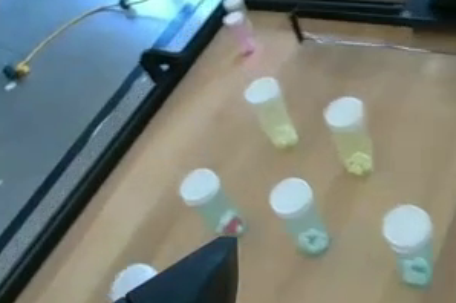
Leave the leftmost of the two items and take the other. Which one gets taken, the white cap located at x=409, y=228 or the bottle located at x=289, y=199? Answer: The white cap
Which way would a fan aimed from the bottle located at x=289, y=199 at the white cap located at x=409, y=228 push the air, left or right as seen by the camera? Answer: Right
